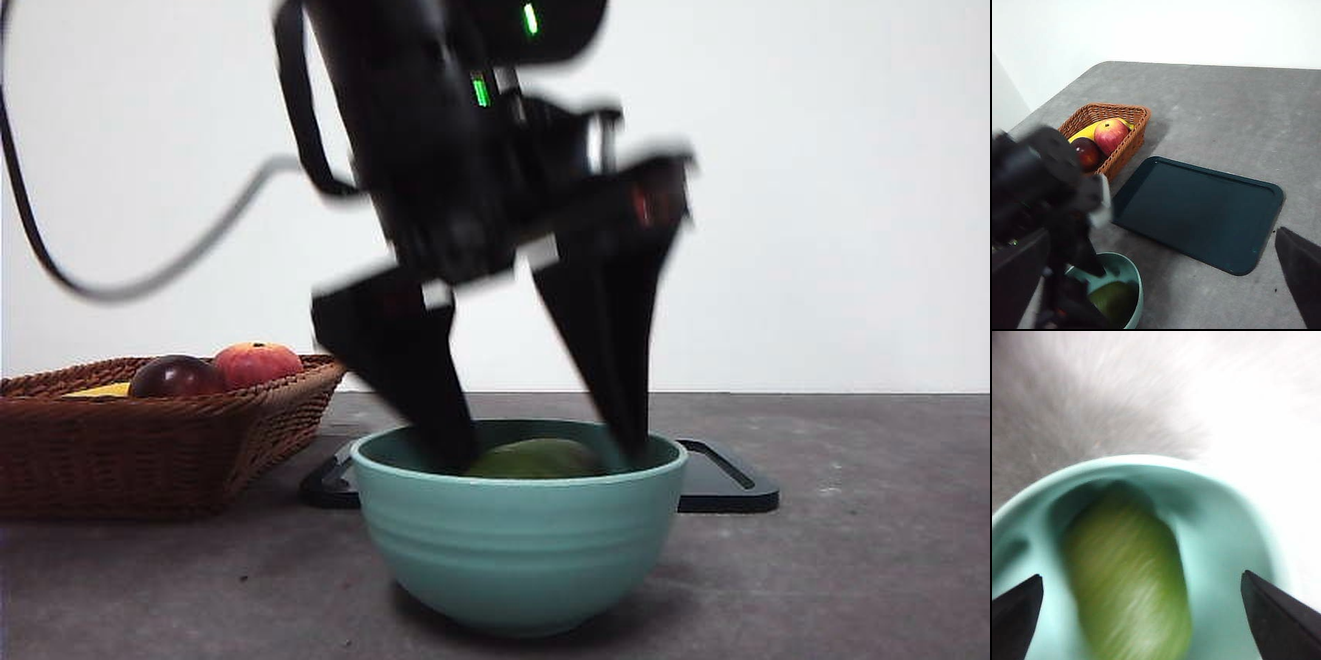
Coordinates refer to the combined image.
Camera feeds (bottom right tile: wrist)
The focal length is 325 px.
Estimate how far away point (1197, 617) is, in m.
0.179
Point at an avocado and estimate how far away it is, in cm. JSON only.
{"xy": [1127, 585], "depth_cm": 12.1}
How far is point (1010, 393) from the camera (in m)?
0.142
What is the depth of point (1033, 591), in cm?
11.2
